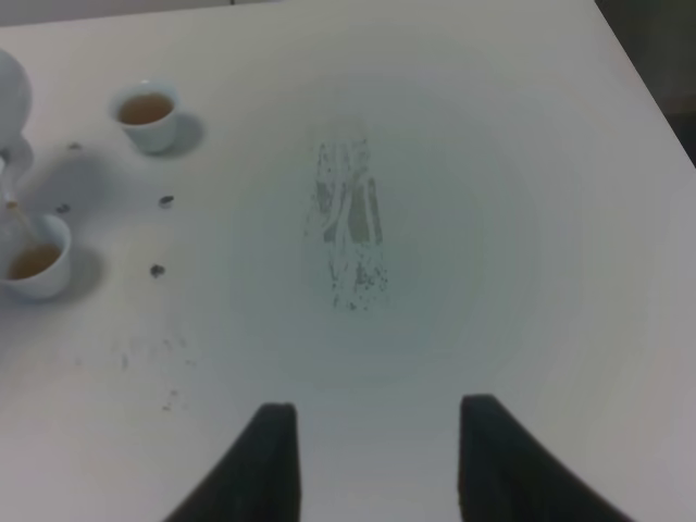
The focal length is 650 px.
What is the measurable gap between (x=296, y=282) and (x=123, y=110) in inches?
7.98

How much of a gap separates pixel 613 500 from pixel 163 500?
9.44 inches

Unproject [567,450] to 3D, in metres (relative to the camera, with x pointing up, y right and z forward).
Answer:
(-0.103, 0.123, 0.367)

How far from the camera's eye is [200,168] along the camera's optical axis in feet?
1.705

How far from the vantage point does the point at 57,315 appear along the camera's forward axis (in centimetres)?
43.5

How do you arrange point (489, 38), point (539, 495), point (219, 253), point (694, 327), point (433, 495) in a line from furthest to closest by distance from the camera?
point (489, 38) > point (219, 253) > point (694, 327) > point (433, 495) > point (539, 495)

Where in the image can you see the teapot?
(7, 98)

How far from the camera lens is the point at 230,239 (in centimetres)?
47.2

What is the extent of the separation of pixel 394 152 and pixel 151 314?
226 mm

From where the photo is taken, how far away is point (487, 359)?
15.91 inches

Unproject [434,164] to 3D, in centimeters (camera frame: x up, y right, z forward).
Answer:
(7.9, 6.9, 51.3)

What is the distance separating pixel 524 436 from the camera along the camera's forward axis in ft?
0.318

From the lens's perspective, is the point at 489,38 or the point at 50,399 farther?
the point at 489,38

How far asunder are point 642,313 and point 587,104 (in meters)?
0.210

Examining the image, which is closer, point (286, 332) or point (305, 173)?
point (286, 332)

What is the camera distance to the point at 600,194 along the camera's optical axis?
488 millimetres

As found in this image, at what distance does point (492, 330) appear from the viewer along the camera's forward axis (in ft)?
1.368

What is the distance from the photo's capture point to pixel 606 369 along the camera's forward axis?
0.397 m
